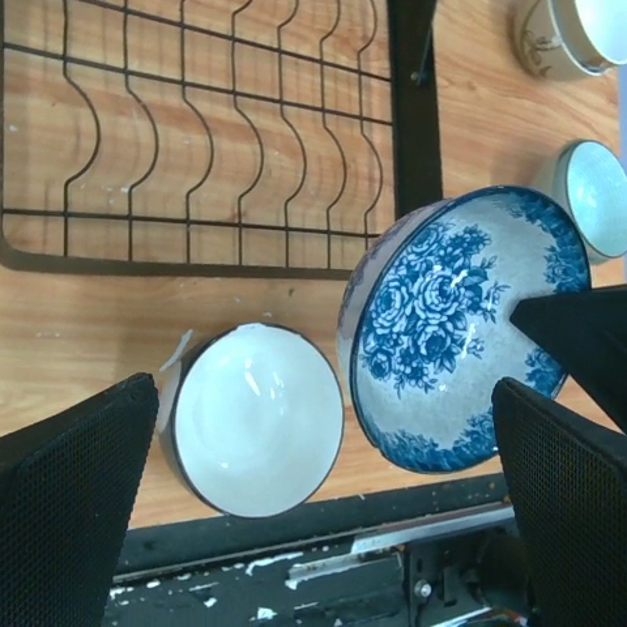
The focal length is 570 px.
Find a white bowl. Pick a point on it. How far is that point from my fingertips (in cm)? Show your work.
Where the fingertips would meet: at (320, 389), depth ≈ 14.9 cm
White bowl: at (250, 425), depth ≈ 37.0 cm
Ahead = object depth - fingertip depth = 37.0 - 14.9 = 22.1 cm
Right of the fingertips ≈ -4.7 cm
Down from the fingertips ≈ 5.1 cm
Total distance = √(ahead² + right² + down²) = √(22.1² + (-4.7)² + 5.1²) = 23.2 cm
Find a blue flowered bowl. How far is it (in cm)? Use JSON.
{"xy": [485, 251], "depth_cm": 24.7}
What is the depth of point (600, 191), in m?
0.54
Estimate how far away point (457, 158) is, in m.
0.53
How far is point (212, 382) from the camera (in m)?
0.35
